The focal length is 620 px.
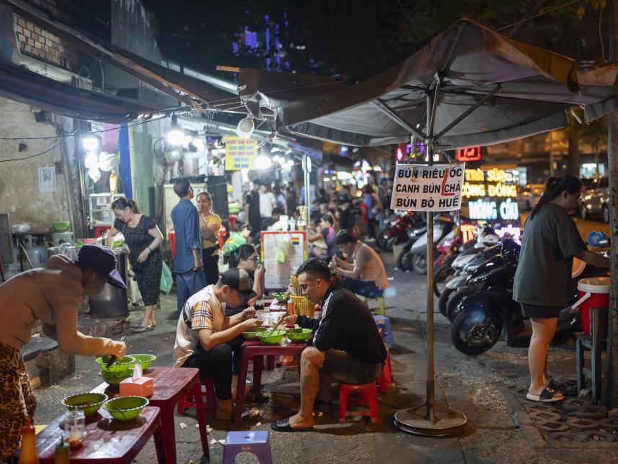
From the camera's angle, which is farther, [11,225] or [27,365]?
[11,225]

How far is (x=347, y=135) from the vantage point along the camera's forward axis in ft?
28.2

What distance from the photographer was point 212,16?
58.5ft

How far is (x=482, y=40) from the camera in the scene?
4.33 metres

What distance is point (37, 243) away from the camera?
992cm

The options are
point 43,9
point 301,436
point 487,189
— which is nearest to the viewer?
point 301,436

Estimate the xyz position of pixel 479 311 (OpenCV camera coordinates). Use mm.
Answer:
(2201, 1022, 8021)

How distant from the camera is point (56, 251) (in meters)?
9.39

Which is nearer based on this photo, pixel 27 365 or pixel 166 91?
pixel 27 365

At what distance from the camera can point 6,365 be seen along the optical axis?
151 inches

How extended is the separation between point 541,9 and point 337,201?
28.4 ft

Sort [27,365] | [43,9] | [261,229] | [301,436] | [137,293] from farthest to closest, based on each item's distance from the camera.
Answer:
[261,229]
[137,293]
[43,9]
[27,365]
[301,436]

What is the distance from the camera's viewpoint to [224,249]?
39.8 feet

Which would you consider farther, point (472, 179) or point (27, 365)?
point (472, 179)

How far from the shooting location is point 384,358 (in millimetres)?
5714

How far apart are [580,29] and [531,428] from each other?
3048 cm

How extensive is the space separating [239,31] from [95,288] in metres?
16.5

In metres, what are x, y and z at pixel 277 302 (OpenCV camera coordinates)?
(-0.40, 0.89, 7.85)

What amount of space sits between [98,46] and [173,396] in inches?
272

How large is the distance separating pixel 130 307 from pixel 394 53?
17526mm

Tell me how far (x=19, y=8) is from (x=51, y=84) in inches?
57.9

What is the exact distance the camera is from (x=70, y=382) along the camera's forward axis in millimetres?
7179

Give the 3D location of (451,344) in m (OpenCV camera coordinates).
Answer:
(2.00, 1.58, 8.73)
